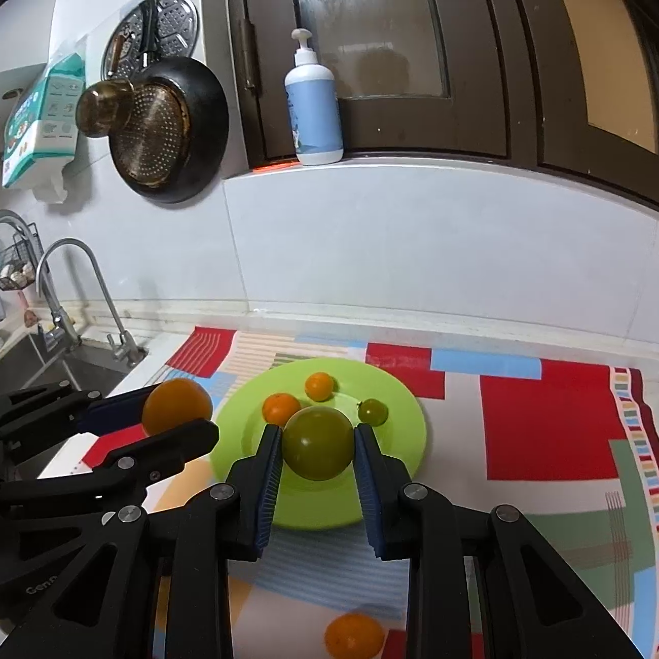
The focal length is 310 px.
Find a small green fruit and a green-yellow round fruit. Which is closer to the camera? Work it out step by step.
Small green fruit: at (374, 411), depth: about 30.7 cm
Green-yellow round fruit: at (318, 442), depth: about 10.7 cm
Depths: 10.7 < 30.7
Closer: green-yellow round fruit
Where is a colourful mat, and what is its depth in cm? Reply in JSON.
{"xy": [551, 421], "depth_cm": 28.0}
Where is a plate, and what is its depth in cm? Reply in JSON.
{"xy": [404, 411], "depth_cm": 31.1}
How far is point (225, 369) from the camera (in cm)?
43.0
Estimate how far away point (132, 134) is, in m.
0.296
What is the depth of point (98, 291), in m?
0.583
